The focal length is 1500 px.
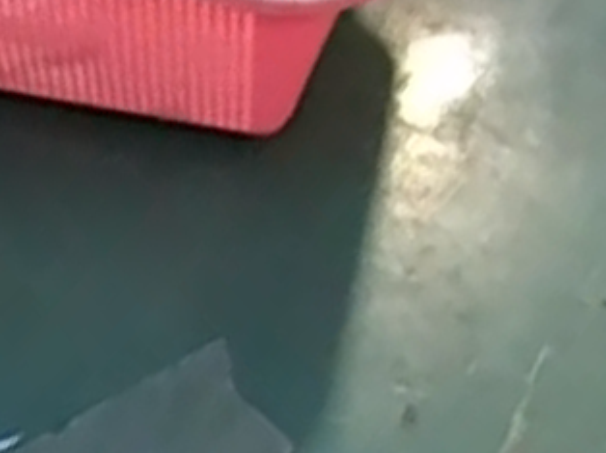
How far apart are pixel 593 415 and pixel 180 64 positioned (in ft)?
0.53

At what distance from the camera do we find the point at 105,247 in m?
0.45

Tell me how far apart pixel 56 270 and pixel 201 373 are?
0.06 metres

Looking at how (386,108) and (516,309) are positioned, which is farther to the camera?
(386,108)

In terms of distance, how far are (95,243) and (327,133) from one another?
9.6cm

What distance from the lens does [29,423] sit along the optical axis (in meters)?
0.40

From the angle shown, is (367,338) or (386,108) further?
(386,108)

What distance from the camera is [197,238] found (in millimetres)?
461

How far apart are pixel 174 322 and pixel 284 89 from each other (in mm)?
91

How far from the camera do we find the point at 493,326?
0.45 m

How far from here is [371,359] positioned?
0.43 metres

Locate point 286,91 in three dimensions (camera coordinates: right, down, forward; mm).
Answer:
(-5, -43, 479)

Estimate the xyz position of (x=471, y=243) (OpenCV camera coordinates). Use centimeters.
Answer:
(5.1, 0.5, 46.6)

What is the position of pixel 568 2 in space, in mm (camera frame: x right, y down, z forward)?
(102, -86, 582)

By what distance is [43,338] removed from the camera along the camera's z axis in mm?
423

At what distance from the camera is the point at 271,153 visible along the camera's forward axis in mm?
497

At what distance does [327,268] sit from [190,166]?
64 millimetres

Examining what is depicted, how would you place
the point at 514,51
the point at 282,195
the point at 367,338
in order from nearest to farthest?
the point at 367,338, the point at 282,195, the point at 514,51

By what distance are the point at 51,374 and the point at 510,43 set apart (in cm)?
22.5

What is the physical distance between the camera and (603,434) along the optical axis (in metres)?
0.42

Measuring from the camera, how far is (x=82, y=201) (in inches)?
18.42

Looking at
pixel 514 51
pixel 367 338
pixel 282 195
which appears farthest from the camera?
pixel 514 51
